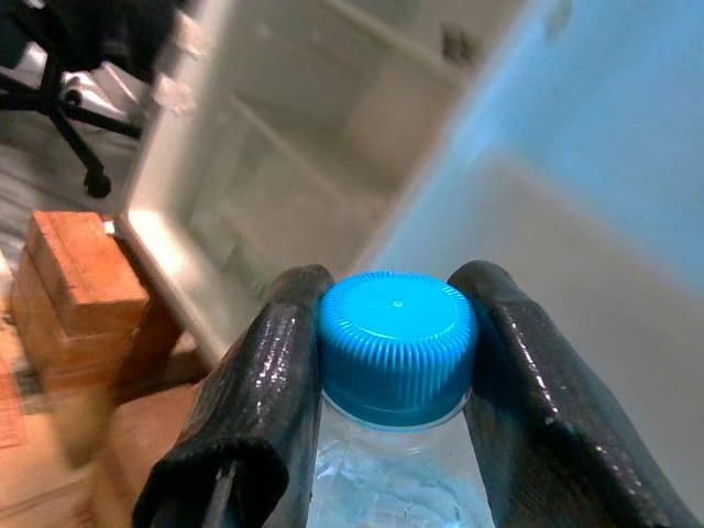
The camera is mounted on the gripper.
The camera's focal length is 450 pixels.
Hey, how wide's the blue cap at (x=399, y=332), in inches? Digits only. 1.0
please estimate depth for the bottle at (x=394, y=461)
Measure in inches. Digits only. 3.0
